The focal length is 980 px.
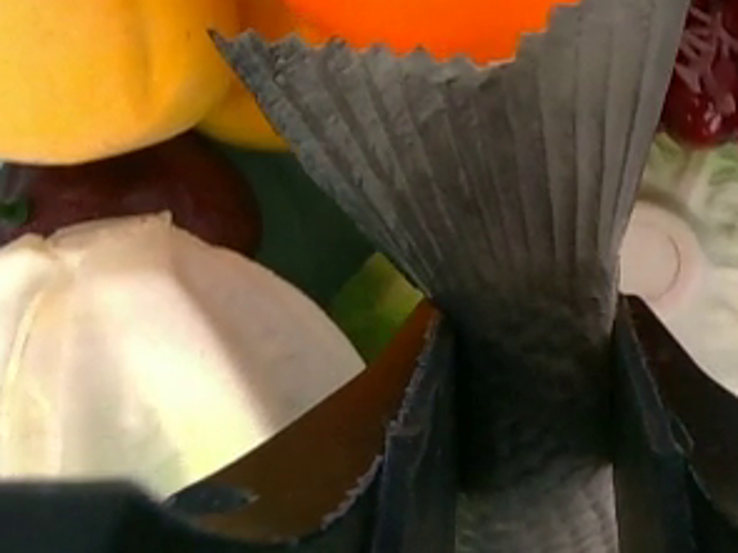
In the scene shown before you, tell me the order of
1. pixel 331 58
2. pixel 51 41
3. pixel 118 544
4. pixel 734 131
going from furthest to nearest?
pixel 734 131, pixel 51 41, pixel 331 58, pixel 118 544

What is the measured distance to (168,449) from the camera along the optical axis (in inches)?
6.96

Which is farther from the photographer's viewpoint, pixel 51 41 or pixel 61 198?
pixel 61 198

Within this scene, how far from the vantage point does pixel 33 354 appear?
186 mm

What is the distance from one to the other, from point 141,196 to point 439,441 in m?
0.139

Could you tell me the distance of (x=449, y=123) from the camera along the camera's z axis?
0.372ft

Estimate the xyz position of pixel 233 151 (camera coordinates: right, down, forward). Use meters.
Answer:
(-0.033, -0.032, 0.257)

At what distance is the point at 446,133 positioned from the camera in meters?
0.114

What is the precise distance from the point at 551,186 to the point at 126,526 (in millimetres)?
83

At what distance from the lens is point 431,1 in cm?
16.1

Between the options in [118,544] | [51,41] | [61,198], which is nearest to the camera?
[118,544]

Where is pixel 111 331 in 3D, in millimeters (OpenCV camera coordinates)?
(-43, 9, 181)

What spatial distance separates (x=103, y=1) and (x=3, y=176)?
0.061 m

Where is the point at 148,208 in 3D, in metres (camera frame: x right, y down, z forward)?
(-0.047, -0.015, 0.226)

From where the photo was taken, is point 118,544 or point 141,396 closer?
point 118,544

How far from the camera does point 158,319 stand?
18.1 cm

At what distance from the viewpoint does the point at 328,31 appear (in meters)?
0.174

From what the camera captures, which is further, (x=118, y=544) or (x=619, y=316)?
(x=619, y=316)

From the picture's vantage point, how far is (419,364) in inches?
4.41

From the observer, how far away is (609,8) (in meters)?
0.110

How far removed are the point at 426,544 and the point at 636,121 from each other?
0.054m

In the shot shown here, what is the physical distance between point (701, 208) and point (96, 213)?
14.2cm

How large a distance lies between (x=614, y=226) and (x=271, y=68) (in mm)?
45
